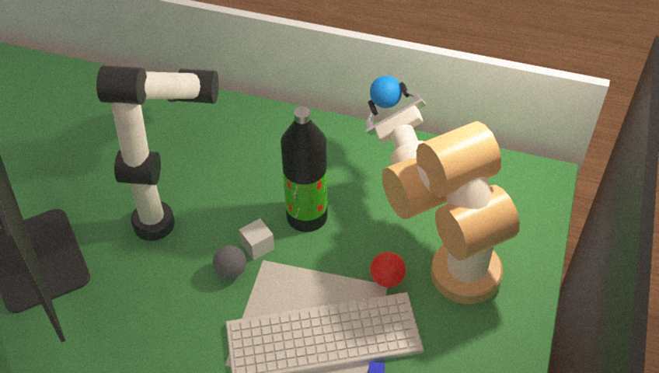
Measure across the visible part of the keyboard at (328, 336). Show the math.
Physical size ≈ 35.5 cm
Endpoints: (229, 352), (415, 323)
Size in the image = √((415 − 229)² + (352 − 323)²) = 188 px
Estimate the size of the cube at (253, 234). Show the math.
Physical size ≈ 6.8 cm
Endpoints: (248, 224), (265, 253)
Size in the image = √((265 − 248)² + (253 − 224)²) = 34 px
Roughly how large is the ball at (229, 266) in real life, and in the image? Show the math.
Physical size ≈ 6.4 cm
Endpoints: (229, 245), (229, 278)
Size in the image = 278 − 245 = 33 px
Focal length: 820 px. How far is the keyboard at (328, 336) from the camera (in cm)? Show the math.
Distance = focal length × physical size ÷ size in the image = 820 × 35.5 ÷ 188 = 154.8 cm
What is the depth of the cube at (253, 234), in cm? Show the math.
Distance = focal length × physical size ÷ size in the image = 820 × 6.8 ÷ 34 = 164.0 cm
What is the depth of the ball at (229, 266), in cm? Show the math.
Distance = focal length × physical size ÷ size in the image = 820 × 6.4 ÷ 33 = 159.0 cm
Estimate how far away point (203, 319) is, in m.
1.590
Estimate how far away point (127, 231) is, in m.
1.730
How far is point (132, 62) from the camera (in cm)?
208.0
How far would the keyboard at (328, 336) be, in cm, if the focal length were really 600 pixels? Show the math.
Distance = focal length × physical size ÷ size in the image = 600 × 35.5 ÷ 188 = 113.3 cm
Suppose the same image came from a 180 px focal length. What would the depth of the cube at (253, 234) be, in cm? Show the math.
Distance = focal length × physical size ÷ size in the image = 180 × 6.8 ÷ 34 = 36.0 cm
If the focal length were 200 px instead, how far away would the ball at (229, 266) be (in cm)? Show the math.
Distance = focal length × physical size ÷ size in the image = 200 × 6.4 ÷ 33 = 38.8 cm
